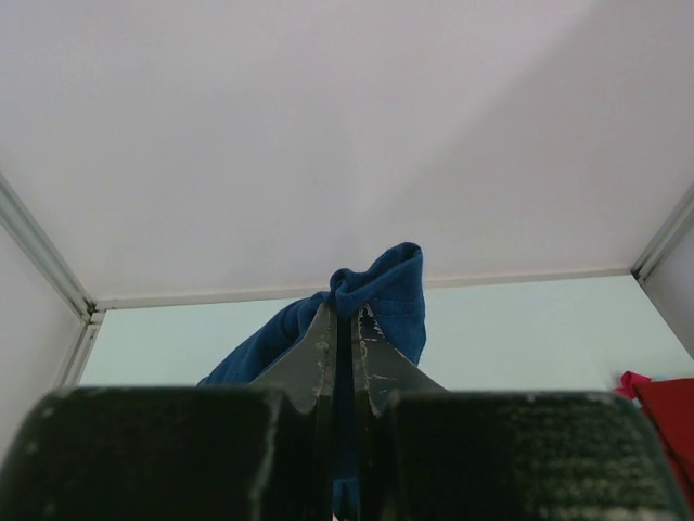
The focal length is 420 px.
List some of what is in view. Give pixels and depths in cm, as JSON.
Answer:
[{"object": "shirt", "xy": [384, 293], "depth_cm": 14.3}]

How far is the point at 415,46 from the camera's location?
55.5 centimetres

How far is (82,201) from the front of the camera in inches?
26.99

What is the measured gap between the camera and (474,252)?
84.8 cm

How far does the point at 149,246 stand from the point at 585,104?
0.763m

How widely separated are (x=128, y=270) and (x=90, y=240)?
0.089 meters

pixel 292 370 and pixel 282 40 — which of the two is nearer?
pixel 292 370

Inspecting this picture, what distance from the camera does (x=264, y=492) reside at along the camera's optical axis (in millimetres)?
32

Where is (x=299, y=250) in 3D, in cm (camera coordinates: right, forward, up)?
(-9.6, 80.4, 2.6)

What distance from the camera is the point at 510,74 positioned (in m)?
0.592

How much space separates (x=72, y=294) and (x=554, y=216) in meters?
0.939

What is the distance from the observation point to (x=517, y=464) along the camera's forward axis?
0.101 ft

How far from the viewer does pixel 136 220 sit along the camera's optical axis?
2.367ft

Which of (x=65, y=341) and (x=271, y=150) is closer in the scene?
(x=271, y=150)

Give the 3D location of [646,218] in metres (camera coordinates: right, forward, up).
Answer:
(0.580, 0.822, 0.089)

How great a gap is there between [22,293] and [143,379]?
0.803 ft

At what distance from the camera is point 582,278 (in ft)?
2.959

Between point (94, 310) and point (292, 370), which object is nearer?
point (292, 370)
